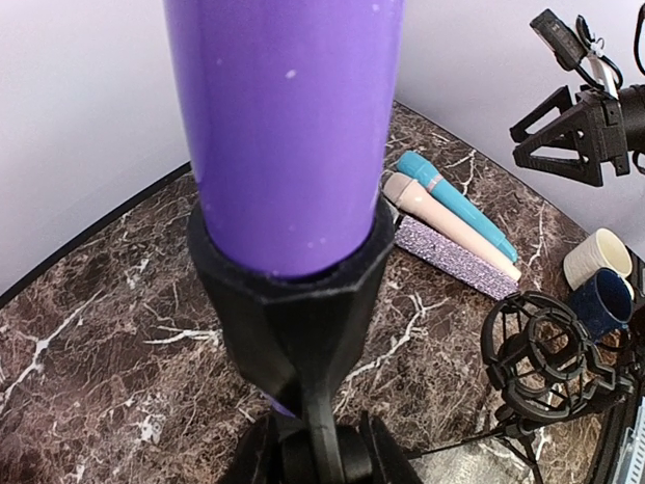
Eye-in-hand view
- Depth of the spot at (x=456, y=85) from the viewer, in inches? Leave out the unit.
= 26.5
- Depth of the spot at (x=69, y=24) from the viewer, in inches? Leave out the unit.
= 9.6
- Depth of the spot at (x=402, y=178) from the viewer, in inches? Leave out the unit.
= 19.3
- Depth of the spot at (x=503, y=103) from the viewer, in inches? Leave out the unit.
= 24.7
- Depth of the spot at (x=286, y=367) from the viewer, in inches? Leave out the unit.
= 3.0
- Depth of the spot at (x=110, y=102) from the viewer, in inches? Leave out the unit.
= 13.6
